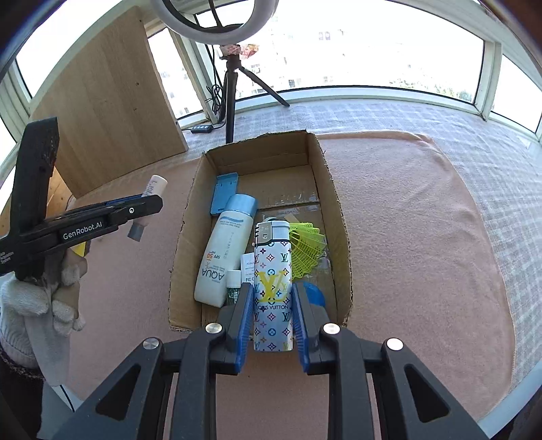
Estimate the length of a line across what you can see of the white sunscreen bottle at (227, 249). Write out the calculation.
Real size ≈ 4.4 cm
Opposite edges: (207, 242), (241, 255)
Size in pixels = sqrt((241 - 207)^2 + (255 - 242)^2) = 36 px
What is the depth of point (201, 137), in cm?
45.3
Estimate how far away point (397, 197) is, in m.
0.260
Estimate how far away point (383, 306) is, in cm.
19.7
